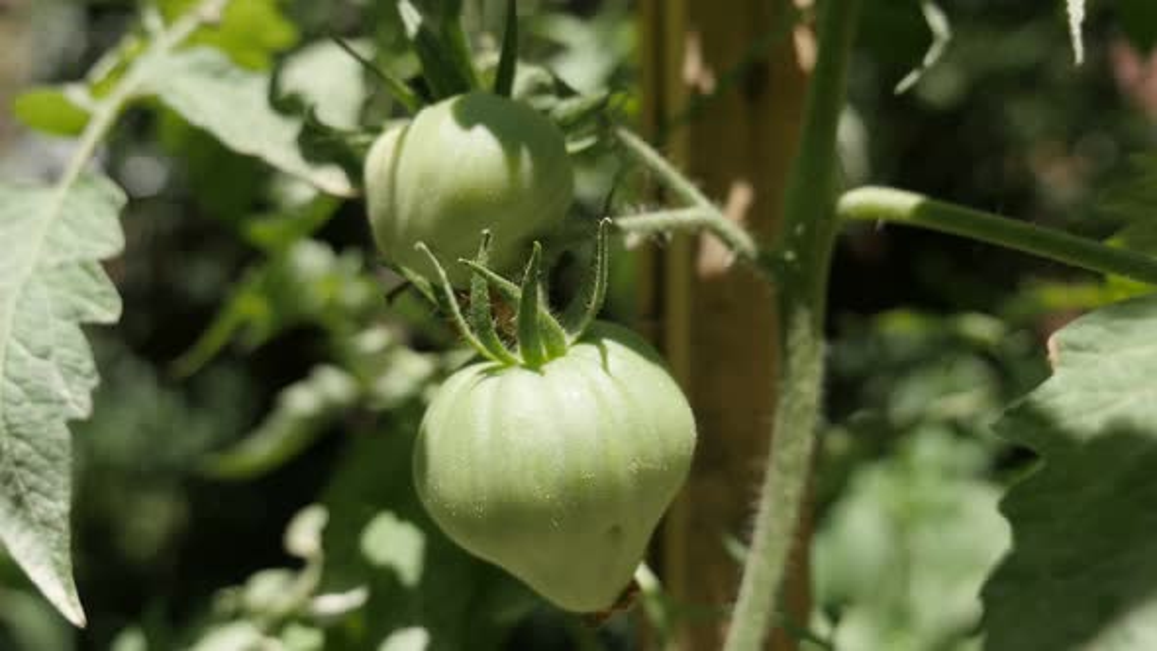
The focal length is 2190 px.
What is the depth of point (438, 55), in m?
0.52
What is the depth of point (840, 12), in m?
0.52
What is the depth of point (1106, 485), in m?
0.42
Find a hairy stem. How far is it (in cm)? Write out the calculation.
Pixel: (683, 216)
Edges: (616, 136), (755, 263)
Span in pixels = √((755 − 616)² + (263 − 136)²) = 188 px
Physical span ≈ 4.5 cm
Depth = focal length × physical span ÷ span in pixels = 2190 × 4.5 ÷ 188 = 52.4 cm
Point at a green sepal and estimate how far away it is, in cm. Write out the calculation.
Pixel: (485, 310)
Edges: (483, 232), (497, 359)
Span in pixels = √((497 − 483)² + (359 − 232)²) = 128 px
Physical span ≈ 2.7 cm
Depth = focal length × physical span ÷ span in pixels = 2190 × 2.7 ÷ 128 = 46.2 cm
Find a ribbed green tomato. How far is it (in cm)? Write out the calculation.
Pixel: (557, 463)
Edges: (440, 526), (685, 399)
Span in pixels = √((685 − 440)² + (526 − 399)²) = 276 px
Physical span ≈ 5.8 cm
Depth = focal length × physical span ÷ span in pixels = 2190 × 5.8 ÷ 276 = 46.0 cm
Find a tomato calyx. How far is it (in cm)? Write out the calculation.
Pixel: (526, 302)
Edges: (440, 306), (603, 302)
Span in pixels = √((603 − 440)² + (306 − 302)²) = 163 px
Physical span ≈ 3.5 cm
Depth = focal length × physical span ÷ span in pixels = 2190 × 3.5 ÷ 163 = 47.0 cm
